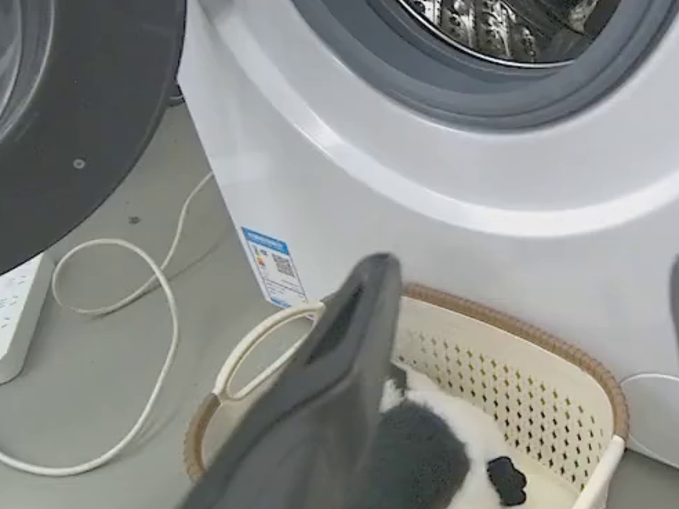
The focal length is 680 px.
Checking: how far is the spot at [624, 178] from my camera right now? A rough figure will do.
16 inches

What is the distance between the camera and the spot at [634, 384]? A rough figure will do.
19 inches

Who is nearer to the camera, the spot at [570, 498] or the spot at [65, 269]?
The spot at [570, 498]

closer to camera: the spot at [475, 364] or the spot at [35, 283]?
The spot at [475, 364]

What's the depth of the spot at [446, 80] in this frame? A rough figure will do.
20 inches

